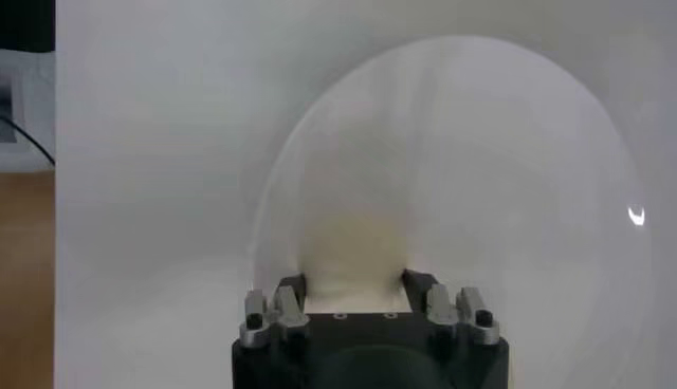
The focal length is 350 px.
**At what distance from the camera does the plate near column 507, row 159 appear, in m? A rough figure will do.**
0.27 m.

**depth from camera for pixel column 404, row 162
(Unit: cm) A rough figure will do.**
25 cm.

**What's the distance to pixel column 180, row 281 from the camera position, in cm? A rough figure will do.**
23 cm.

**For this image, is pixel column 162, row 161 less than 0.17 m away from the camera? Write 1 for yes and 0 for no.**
0

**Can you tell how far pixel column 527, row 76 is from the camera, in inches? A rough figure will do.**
10 in.

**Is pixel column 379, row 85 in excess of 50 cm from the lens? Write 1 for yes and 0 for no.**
0

